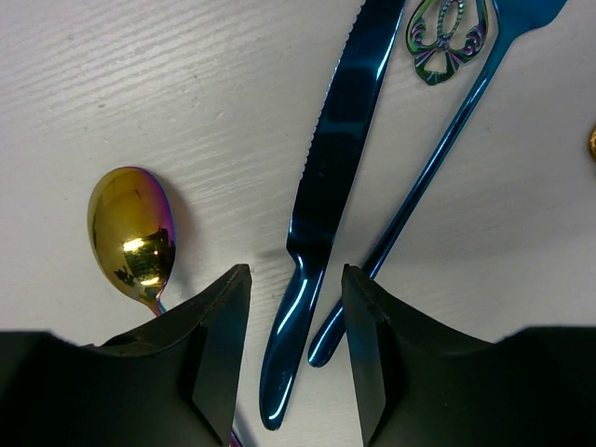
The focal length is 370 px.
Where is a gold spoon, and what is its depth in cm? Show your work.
Pixel: (131, 234)
Edge pixels: (128, 166), (134, 299)
Apparent size = sqrt((134 - 128)^2 + (299 - 166)^2) = 133 px
True size: about 5.4 cm
Depth = focal length * true size / apparent size = 370 * 5.4 / 133 = 15.0 cm
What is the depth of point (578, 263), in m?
0.148
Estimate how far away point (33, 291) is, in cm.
17.7
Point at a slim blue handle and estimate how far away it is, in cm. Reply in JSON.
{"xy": [424, 178], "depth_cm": 14.1}
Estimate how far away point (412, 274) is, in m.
0.156
